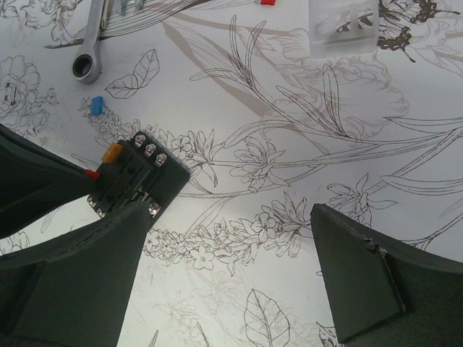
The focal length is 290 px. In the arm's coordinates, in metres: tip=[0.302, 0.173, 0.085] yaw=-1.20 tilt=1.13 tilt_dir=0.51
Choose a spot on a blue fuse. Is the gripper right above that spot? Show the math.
Blue fuse: pixel (97, 104)
Where the gripper would land: (256, 219)
Gap right in the image ≈ -0.163 m
Gap up in the image ≈ 0.120 m
Image right, in the arm's axes = (cos(yaw), sin(yaw)) = (cos(-1.20), sin(-1.20)) = (0.362, -0.932)
Image up, in the arm's axes = (-sin(yaw), cos(yaw)) = (0.932, 0.362)
Move = gap right × image right + gap up × image up = -0.163 × (0.362, -0.932) + 0.120 × (0.932, 0.362) = (0.053, 0.195) m
Target = tip + move = (0.302, 0.173) + (0.053, 0.195) = (0.355, 0.368) m
Distance to move = √(0.053² + 0.195²) = 0.202 m
Lined up (within 0.02 m)? 0.202 ≥ 0.02, so no
